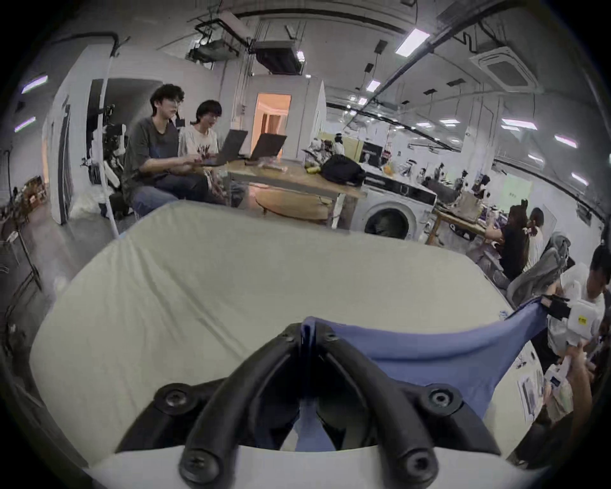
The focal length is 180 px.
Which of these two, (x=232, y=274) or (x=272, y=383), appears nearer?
(x=272, y=383)

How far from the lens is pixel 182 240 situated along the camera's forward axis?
57.3cm

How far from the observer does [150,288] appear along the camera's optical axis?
1.213 feet

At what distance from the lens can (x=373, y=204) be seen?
115.9 cm

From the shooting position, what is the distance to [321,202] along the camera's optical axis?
158.6 cm

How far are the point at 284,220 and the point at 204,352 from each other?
2.264 feet

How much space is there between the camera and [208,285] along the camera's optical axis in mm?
440

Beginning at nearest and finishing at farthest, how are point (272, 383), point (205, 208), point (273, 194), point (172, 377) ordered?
point (272, 383)
point (172, 377)
point (205, 208)
point (273, 194)

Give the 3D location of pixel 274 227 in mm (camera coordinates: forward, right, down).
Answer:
(793, -140, -77)

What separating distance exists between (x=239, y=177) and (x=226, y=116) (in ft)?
16.416

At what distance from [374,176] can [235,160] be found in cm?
91.4

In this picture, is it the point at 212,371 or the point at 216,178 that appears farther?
the point at 216,178

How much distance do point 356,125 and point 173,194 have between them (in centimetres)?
746.5

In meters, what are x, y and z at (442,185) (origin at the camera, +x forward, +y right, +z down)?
(1.281, 1.240, -0.540)

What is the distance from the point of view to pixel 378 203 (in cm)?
114.9

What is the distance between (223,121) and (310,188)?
5.363 m

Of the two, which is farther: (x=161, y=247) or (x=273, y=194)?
(x=273, y=194)

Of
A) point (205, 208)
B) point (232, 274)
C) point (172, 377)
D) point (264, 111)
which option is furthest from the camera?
point (264, 111)

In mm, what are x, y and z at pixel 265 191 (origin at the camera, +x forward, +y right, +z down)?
(1654, -386, -508)

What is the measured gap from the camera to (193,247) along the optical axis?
21.86 inches

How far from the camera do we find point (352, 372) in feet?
0.202

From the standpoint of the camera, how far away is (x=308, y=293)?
500 mm

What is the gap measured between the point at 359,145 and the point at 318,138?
1.575 meters
